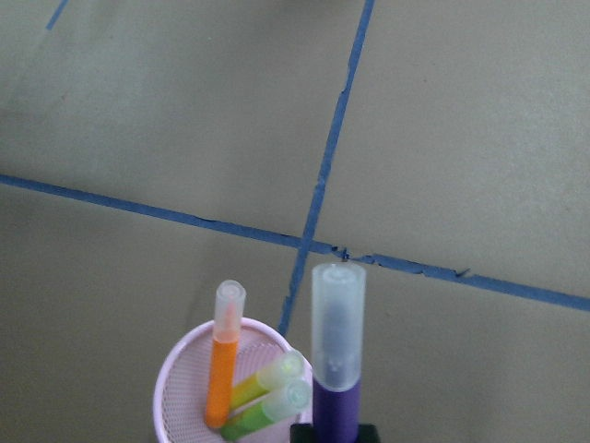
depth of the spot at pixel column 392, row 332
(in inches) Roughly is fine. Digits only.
13

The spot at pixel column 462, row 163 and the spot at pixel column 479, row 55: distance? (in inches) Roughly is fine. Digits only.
5

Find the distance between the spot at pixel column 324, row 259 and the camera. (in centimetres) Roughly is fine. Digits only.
36

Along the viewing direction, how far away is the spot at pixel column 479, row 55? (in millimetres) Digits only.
413

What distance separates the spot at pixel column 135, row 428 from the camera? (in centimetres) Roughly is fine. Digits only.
34

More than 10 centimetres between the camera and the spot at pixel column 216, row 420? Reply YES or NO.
YES.

